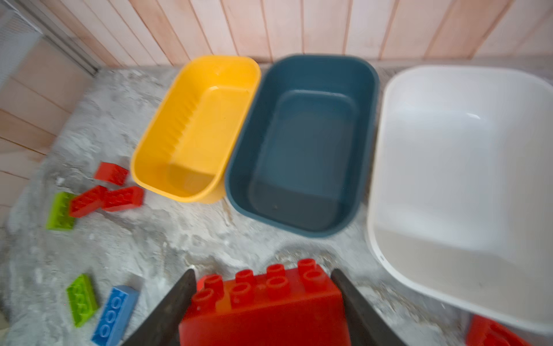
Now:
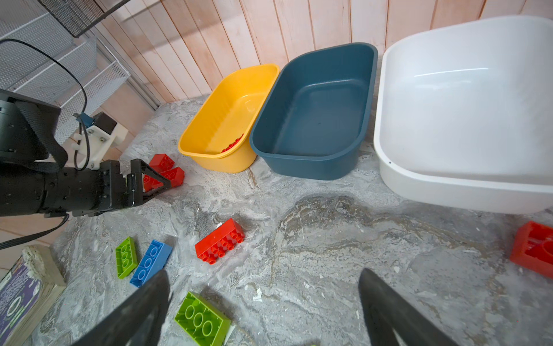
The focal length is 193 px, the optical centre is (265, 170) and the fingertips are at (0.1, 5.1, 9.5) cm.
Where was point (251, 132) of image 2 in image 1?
[226, 175]
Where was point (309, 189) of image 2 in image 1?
[290, 236]
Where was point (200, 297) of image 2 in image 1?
out of view
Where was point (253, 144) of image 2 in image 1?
[229, 193]
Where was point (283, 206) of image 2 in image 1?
[262, 254]
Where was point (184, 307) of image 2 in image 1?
out of view
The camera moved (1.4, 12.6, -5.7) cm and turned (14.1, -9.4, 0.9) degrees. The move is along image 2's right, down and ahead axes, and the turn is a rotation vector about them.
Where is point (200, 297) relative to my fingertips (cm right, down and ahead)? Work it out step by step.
Match in image 1: out of view, so can't triangulate
Estimated depth ≈ 25.6 cm
Right of the camera ≈ -8.6 cm
Down from the camera ≈ 15.6 cm
Offset = (right, down, depth) − fingertips = (-8.6, 15.6, 25.6) − (0.1, 5.1, 9.5) = (-8.7, 10.5, 16.1) cm
Between the fingers? no
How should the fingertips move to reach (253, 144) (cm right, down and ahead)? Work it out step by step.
Match in image 1: (229, 193)
Lens distortion: small
With the camera's turn undone = (229, 193) rotated by (-14.1, 9.4, -0.9) degrees = (261, 243)
Parallax in y = 243 − 144 = 99 px
Pixels from centre = 243 − 170 = 73 px
Depth = (focal length × move down − pixels from centre × move ahead) ÷ parallax = (193 × 12.6 − 73 × (-5.7)) ÷ 99 = (2431.8 − (-416.1)) ÷ 99 = 2847.9 ÷ 99 = 28.8 cm
Right of the camera ≈ -1.8 cm
Down from the camera ≈ -3.7 cm
Offset = (right, down, depth) − fingertips = (-1.8, -3.7, 28.8) − (0.1, 5.1, 9.5) = (-1.9, -8.8, 19.3) cm
Between the fingers? no
